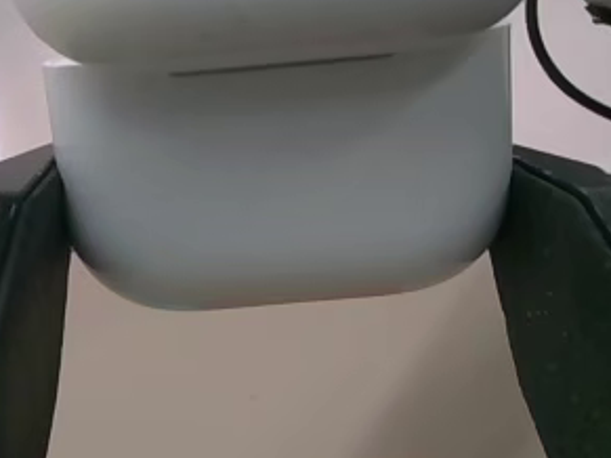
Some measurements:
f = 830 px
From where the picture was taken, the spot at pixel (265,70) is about 82 mm away.
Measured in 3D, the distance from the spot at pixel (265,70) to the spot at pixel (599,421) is 43 mm.
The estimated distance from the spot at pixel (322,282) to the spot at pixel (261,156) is 16 mm.
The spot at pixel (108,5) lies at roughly 69 mm from the camera.
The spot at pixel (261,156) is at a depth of 85 mm.
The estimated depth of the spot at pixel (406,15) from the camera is 73 mm.
